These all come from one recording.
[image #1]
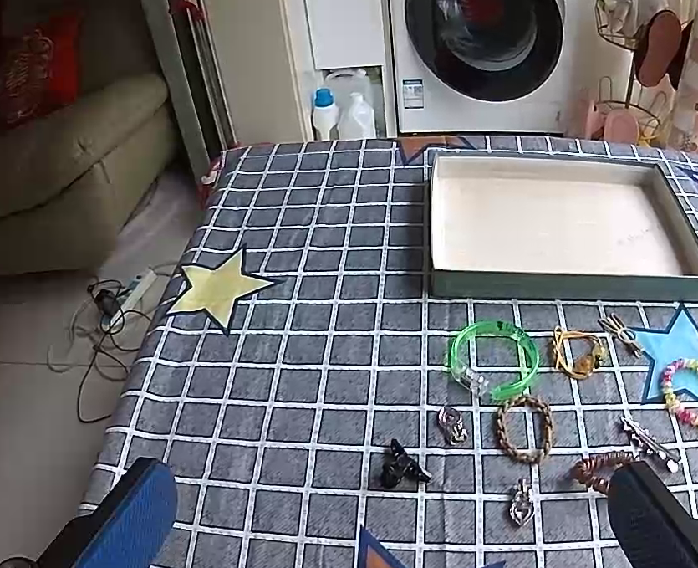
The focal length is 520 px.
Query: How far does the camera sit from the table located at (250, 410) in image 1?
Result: The depth is 42.5cm.
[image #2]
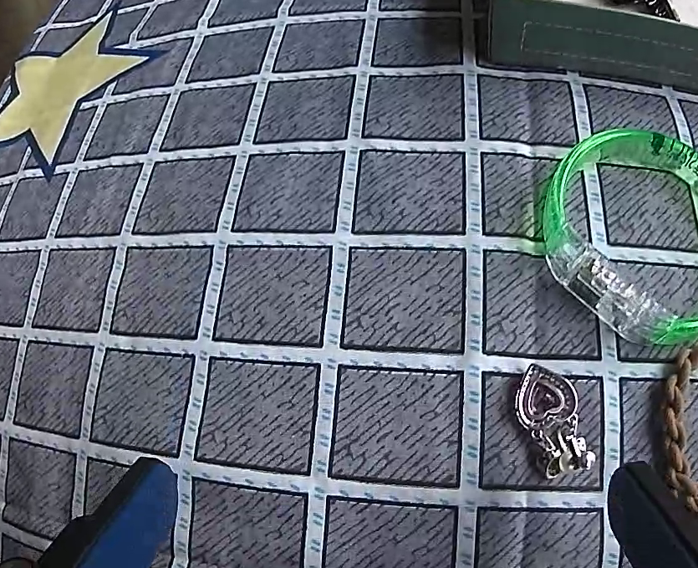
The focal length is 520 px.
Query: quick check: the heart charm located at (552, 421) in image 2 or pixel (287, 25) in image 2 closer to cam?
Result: The heart charm located at (552, 421) in image 2 is the nearer one.
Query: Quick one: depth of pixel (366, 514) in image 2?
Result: It's 13.5cm away.
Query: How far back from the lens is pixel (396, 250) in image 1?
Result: Close to 54.6cm.
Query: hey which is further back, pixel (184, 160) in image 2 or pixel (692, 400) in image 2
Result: Pixel (184, 160) in image 2 is farther.
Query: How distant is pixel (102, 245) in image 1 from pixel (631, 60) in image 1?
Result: Roughly 170.3cm.
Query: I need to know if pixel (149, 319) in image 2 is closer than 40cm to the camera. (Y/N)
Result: Y
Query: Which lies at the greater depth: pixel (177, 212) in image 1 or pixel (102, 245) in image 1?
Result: Pixel (177, 212) in image 1, I'd say.
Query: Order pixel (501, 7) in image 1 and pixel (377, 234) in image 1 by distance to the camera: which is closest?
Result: That would be pixel (377, 234) in image 1.
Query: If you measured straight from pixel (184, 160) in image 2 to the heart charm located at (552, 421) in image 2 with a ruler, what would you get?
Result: approx 16.5cm
